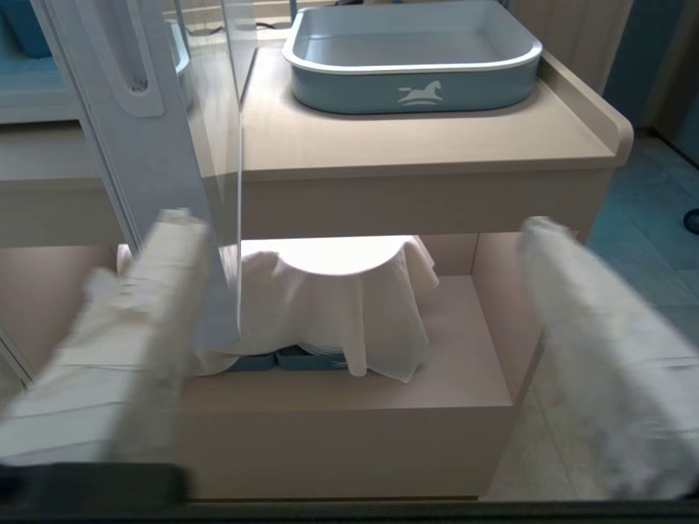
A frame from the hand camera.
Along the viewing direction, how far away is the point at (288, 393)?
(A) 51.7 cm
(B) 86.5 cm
B
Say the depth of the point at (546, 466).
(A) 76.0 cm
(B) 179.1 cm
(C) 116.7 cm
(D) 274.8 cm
C
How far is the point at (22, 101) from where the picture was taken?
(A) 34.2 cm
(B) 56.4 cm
B
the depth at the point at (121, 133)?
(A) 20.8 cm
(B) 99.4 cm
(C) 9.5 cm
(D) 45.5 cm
A
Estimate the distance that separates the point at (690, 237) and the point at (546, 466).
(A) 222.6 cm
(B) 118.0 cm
B
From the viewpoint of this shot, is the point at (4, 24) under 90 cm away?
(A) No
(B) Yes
B
